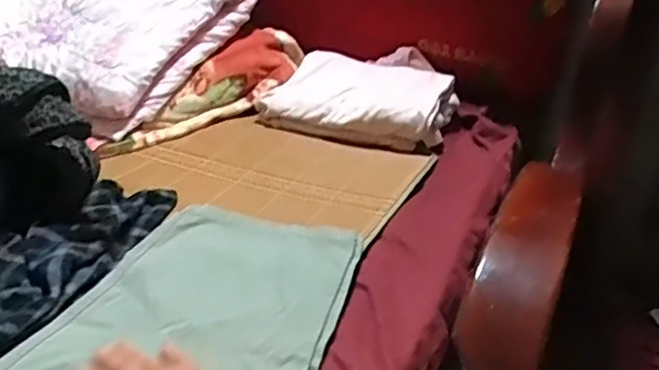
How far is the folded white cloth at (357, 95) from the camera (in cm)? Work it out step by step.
Edge pixels: (255, 104), (442, 139)
Actual span ≈ 31.4 cm
Span in the image = √((442 − 255)² + (139 − 104)²) = 190 px
Focal length ≈ 630 px
Depth = focal length × actual span / span in the image = 630 × 31.4 / 190 = 104.1 cm
